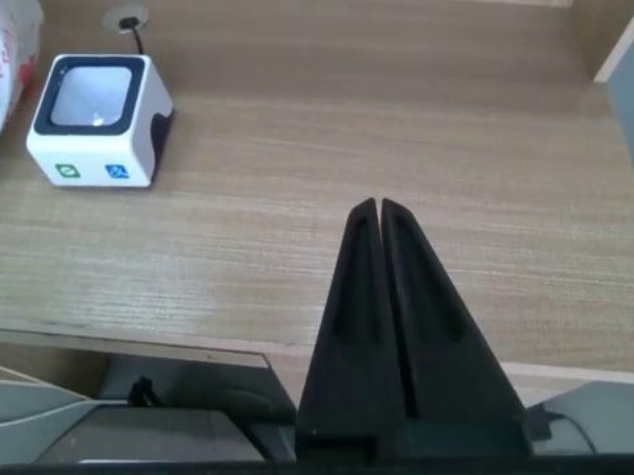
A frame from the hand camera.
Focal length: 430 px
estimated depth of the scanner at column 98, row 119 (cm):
38.2
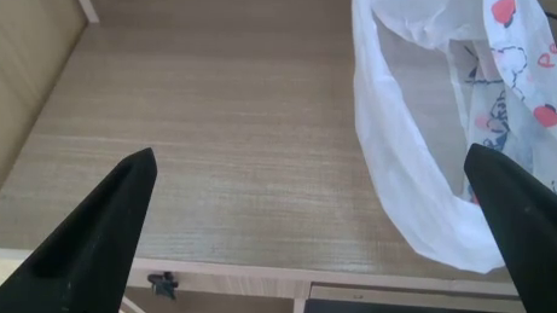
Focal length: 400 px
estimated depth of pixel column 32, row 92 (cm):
44.8
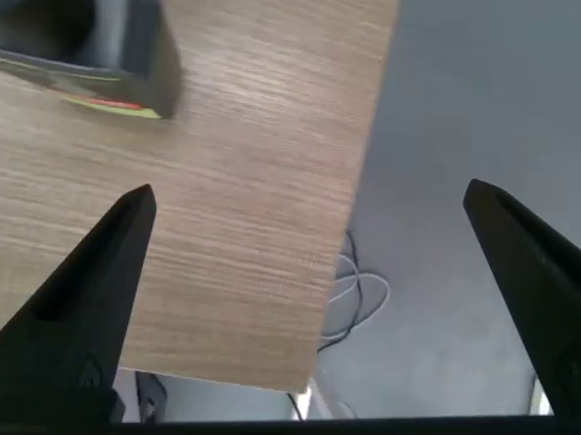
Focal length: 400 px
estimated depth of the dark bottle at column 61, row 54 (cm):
12.6
